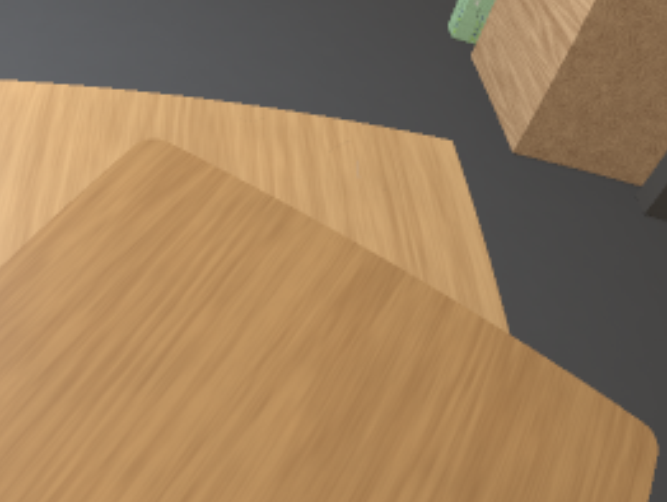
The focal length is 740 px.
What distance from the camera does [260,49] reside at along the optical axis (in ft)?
5.359

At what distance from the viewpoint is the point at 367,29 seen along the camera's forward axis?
6.024ft

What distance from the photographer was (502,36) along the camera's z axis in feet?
5.661

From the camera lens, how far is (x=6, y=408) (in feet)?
0.896

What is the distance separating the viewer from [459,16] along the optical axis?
190.1 cm

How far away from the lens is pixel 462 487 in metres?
0.316

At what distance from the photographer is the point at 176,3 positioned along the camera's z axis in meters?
1.685
